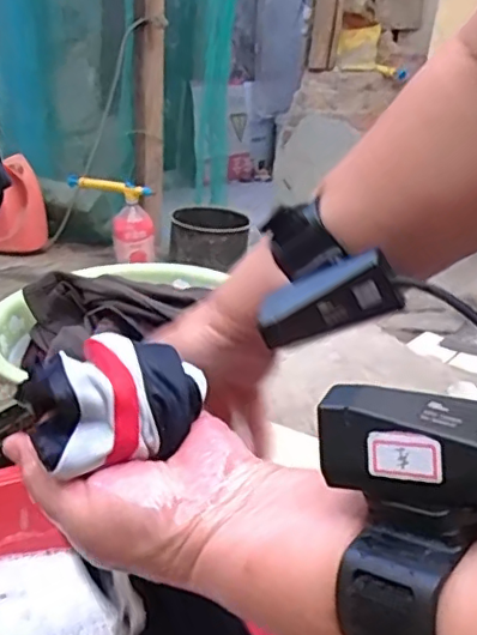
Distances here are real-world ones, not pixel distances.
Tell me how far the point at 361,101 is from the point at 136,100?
0.98m

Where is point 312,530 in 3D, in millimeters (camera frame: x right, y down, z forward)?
(26, 77, 245)

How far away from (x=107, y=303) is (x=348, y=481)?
0.58 m

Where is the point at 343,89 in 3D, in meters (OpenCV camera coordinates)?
(0.371, -0.822, 2.441)

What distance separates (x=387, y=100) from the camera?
2418 millimetres

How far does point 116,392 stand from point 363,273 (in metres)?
0.13

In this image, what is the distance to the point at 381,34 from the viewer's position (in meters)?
2.44

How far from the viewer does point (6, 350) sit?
80.5cm

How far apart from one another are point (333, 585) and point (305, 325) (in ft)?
0.47

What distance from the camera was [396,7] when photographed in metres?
2.40

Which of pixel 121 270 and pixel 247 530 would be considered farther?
pixel 121 270

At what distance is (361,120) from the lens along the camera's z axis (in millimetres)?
2391

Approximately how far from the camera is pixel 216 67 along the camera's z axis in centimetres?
263.5

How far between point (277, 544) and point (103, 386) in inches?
3.79

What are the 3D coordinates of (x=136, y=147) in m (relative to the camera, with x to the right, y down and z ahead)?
(-0.277, -0.452, 1.767)

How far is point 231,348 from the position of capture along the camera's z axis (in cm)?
40.6

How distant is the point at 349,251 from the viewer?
36.6cm

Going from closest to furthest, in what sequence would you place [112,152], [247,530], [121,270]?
[247,530] < [121,270] < [112,152]

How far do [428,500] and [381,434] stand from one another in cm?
2.5

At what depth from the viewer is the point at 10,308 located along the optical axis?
83.2 cm

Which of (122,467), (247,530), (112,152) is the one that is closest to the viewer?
(247,530)

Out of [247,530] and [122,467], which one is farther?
[122,467]
